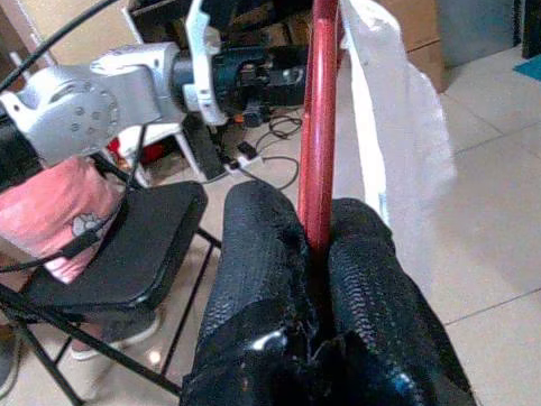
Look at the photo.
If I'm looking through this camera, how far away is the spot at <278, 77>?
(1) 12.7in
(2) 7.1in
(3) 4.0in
1
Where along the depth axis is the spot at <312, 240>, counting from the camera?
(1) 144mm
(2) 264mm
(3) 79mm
3
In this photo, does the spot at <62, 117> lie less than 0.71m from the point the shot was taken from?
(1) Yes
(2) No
1
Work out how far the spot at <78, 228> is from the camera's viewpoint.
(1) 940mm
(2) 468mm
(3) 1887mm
1
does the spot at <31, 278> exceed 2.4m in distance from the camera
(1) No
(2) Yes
1
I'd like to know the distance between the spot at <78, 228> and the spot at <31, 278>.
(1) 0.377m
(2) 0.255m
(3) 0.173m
3
